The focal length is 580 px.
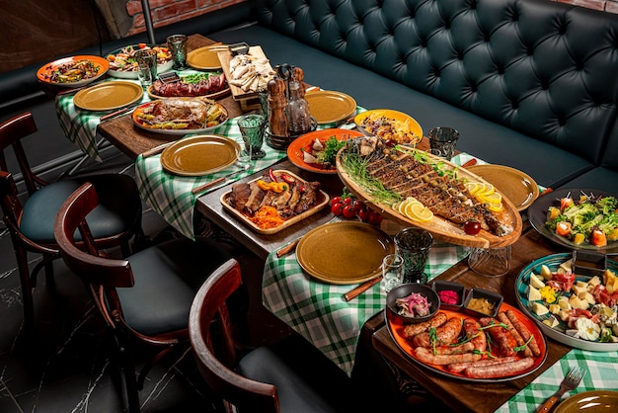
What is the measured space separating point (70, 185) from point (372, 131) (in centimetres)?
139

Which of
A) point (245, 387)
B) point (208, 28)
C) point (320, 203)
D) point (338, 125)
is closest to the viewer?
point (245, 387)

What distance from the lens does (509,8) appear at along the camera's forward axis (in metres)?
2.81

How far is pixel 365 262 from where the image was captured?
1.69 m

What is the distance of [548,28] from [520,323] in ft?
5.82

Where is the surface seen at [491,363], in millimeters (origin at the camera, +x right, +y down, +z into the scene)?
(418, 359, 1340)

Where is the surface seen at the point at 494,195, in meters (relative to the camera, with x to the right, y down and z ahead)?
(0.56, -0.03, 1.77)

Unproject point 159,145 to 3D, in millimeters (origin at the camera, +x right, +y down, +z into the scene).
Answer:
(-589, -239, 2301)

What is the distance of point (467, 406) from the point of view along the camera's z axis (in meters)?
1.27

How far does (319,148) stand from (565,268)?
3.05 ft

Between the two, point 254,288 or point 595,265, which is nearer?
point 595,265

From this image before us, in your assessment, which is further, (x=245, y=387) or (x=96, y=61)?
(x=96, y=61)

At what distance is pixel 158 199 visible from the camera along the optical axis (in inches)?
84.2

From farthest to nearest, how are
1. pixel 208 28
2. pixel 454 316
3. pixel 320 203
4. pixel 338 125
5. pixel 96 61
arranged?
pixel 208 28, pixel 96 61, pixel 338 125, pixel 320 203, pixel 454 316

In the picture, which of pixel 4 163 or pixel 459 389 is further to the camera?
pixel 4 163

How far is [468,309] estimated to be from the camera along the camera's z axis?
1480 mm

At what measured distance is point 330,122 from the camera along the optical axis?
2393 millimetres

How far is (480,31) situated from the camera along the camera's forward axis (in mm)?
2938

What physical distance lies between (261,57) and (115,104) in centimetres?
70

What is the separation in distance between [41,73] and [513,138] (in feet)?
7.64

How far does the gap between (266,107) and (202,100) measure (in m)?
0.36

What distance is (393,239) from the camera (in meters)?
1.76

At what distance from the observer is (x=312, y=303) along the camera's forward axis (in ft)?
5.24
